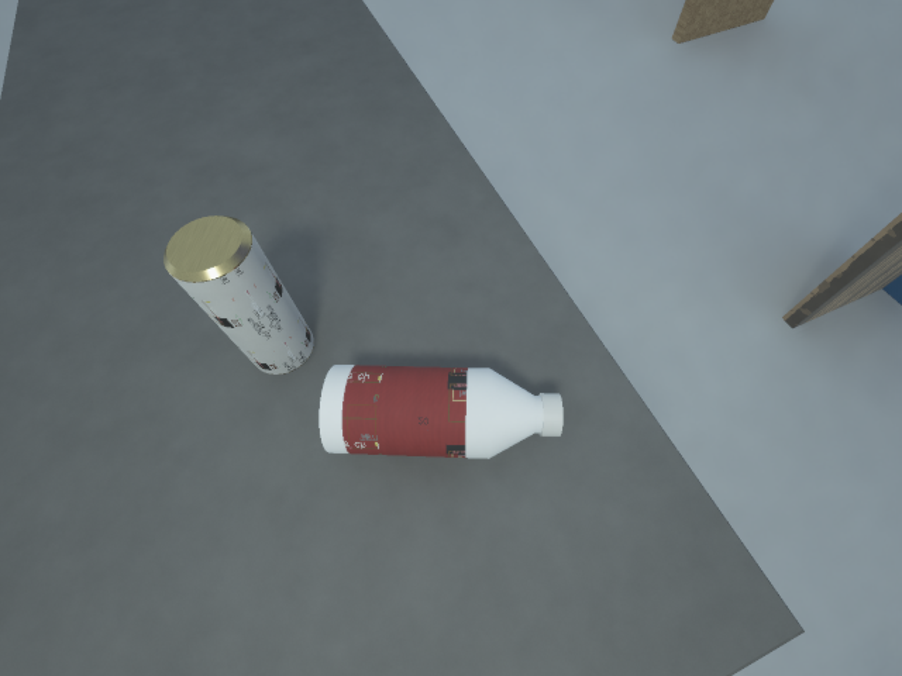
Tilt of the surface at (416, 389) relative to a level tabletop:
6°
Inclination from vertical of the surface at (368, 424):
51°
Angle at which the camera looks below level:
60°
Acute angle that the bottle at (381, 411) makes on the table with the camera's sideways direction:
3°
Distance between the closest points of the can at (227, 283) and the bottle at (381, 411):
45 millimetres
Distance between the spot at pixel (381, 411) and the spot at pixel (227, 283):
122 millimetres
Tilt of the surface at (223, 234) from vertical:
90°
